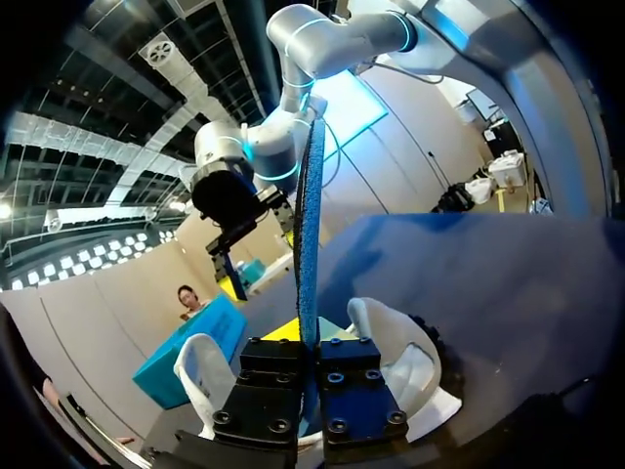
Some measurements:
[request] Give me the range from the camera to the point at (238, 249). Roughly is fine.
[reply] approximately 2.4m
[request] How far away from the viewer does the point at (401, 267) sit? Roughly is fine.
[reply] approximately 0.4m
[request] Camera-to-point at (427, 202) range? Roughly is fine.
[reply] approximately 2.1m
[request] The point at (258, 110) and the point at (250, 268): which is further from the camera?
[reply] the point at (258, 110)
